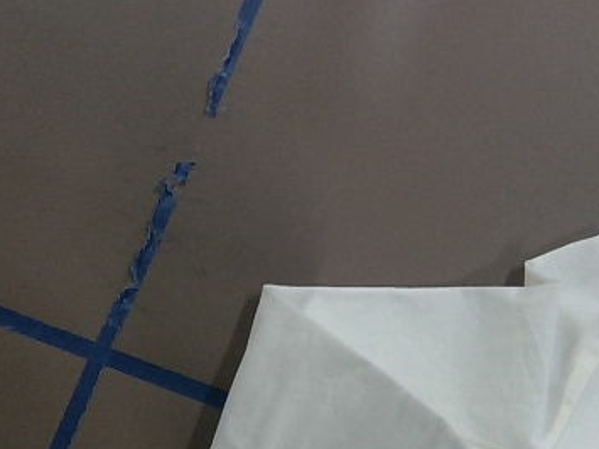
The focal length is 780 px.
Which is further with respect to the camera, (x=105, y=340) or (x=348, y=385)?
(x=105, y=340)

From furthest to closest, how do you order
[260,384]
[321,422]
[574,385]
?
[574,385]
[260,384]
[321,422]

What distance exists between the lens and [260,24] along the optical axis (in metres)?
0.459

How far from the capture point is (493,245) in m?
0.431

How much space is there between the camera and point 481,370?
1.358 feet

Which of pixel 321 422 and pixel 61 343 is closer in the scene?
pixel 321 422

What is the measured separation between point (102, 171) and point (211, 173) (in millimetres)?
60

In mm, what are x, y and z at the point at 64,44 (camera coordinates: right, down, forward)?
(-131, -100, 454)

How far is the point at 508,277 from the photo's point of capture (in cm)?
42.7

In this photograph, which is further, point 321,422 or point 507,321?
point 507,321

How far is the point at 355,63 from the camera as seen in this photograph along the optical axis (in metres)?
0.454

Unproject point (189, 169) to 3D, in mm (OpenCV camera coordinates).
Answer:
(-60, -30, 438)

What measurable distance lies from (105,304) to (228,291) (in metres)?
0.065

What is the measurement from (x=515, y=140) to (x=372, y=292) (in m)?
0.120

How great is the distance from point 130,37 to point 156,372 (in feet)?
0.618

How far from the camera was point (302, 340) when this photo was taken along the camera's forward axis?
0.392 m

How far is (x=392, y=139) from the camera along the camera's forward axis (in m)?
0.444

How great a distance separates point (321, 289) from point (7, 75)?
0.211m

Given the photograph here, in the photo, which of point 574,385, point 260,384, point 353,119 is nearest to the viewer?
point 260,384

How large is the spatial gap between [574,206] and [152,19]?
0.260m

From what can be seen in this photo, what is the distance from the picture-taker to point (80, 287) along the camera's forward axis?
42.2 cm

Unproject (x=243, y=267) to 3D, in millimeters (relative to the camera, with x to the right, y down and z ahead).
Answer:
(-30, 23, 425)

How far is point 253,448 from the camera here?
0.367 metres
